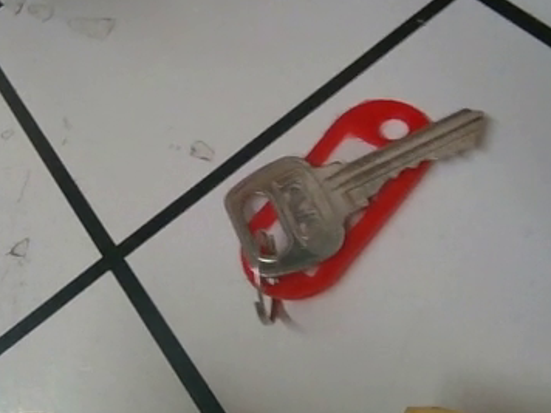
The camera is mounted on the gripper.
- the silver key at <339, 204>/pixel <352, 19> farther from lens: pixel <352, 19>
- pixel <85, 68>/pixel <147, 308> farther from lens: pixel <85, 68>
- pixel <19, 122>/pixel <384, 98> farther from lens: pixel <19, 122>
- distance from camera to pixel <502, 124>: 126 millimeters
